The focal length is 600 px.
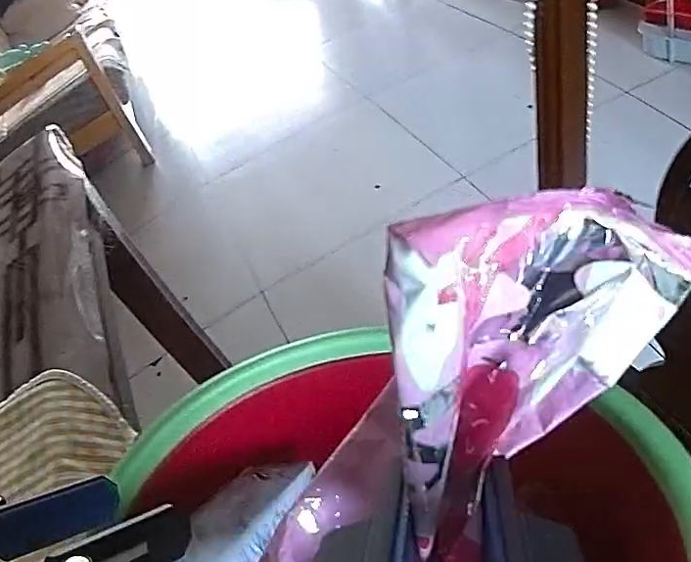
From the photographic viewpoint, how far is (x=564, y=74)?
391 mm

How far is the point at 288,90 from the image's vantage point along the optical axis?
2.199 m

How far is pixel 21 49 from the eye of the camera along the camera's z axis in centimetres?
240.4

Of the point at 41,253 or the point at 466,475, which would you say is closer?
the point at 466,475

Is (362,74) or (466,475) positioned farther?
(362,74)

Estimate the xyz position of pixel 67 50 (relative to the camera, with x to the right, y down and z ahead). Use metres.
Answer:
(-1.010, -0.813, 1.864)

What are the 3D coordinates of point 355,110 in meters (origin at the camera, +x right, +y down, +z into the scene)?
(0.023, -0.561, 1.931)

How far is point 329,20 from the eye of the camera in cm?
255.6

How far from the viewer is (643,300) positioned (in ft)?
0.372

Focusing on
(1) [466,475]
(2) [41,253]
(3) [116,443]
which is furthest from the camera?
(2) [41,253]

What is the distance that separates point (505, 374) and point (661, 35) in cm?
192.3

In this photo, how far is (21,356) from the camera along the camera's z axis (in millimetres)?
422

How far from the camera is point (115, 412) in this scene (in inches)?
15.14

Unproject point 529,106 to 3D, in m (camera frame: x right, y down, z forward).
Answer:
(0.523, -0.522, 1.663)

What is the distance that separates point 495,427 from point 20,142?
7.314ft

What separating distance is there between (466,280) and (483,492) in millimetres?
39

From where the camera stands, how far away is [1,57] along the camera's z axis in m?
2.380

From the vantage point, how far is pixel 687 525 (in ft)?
0.519

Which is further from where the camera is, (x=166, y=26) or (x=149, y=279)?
(x=166, y=26)

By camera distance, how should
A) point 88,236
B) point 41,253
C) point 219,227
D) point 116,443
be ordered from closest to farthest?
point 116,443 < point 41,253 < point 88,236 < point 219,227

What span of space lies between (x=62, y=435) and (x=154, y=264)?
1.458m

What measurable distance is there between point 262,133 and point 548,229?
2010 millimetres

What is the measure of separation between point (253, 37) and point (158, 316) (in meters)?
2.174
